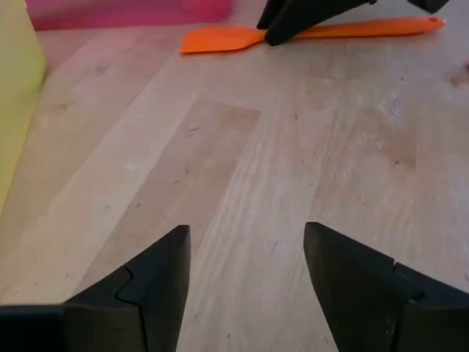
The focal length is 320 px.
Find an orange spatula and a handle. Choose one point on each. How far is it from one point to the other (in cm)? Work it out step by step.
Orange spatula: pixel (209, 39), depth ≈ 26.8 cm
Handle: pixel (406, 25), depth ≈ 24.4 cm
Difference across the image ≈ 15.5 cm
Depth difference = 26.8 - 24.4 = 2.4 cm
Distance = sqrt(difference across the image^2 + depth difference^2) = sqrt(15.5^2 + 2.4^2) = 15.7 cm
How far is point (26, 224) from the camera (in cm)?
17.7
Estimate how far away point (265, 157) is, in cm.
18.7
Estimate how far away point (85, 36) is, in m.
0.31
